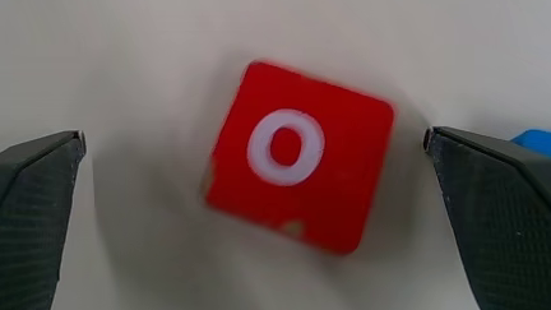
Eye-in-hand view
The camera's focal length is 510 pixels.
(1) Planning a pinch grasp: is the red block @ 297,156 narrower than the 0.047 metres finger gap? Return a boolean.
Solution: true
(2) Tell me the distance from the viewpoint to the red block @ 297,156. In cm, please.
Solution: ~9.7 centimetres
